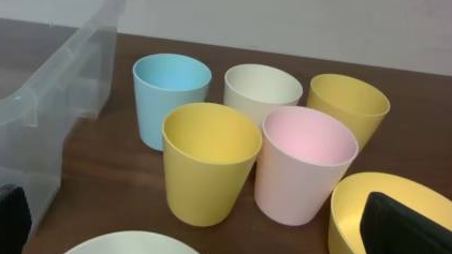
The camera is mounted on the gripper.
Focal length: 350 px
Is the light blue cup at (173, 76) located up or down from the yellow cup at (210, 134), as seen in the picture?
up
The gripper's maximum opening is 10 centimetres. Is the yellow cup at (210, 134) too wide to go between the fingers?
nope
